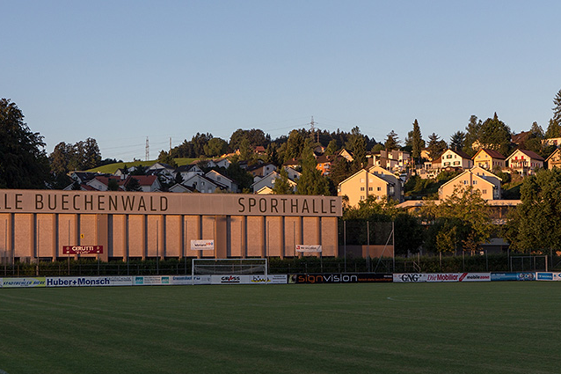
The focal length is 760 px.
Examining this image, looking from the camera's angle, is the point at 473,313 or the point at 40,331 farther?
the point at 473,313

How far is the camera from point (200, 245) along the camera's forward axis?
7776 cm

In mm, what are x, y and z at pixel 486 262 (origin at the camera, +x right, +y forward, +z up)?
(19926, 74111, -7323)

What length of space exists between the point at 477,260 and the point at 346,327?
5449cm

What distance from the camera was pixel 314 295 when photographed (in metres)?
43.6

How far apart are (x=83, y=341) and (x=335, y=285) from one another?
137 ft

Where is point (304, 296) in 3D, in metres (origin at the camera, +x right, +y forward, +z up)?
(1.36, 42.72, -6.12)

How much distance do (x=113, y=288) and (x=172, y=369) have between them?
43977mm

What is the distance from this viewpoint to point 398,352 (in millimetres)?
17005

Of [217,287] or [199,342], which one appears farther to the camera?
[217,287]

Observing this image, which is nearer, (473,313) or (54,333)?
(54,333)

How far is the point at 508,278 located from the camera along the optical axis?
67.7 metres

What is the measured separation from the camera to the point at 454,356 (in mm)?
16253

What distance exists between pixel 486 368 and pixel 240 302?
23120 millimetres

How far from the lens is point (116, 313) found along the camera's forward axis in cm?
2936

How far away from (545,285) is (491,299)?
69.9 feet

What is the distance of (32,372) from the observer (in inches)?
555

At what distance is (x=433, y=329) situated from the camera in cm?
2239

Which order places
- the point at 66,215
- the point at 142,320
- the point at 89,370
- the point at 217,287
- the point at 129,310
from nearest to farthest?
the point at 89,370 → the point at 142,320 → the point at 129,310 → the point at 217,287 → the point at 66,215

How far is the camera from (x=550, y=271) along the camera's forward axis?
70.8 m

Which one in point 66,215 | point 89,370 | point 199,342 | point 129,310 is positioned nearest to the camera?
point 89,370

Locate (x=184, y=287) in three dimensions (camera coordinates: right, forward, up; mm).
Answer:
(-7371, 58024, -7677)

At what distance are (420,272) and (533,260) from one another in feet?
35.6
